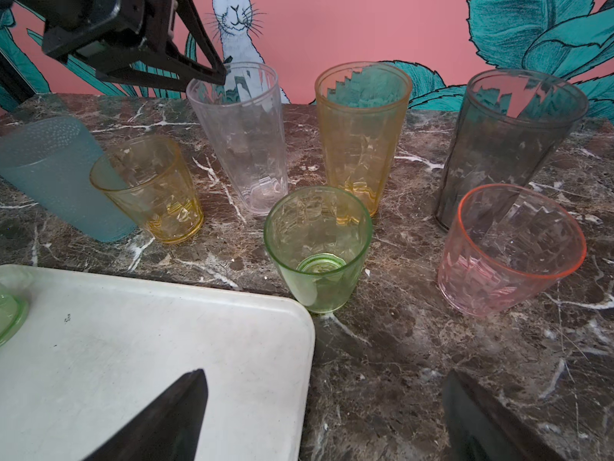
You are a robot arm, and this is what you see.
### does the tray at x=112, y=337 fall within 30cm of gripper tips
yep

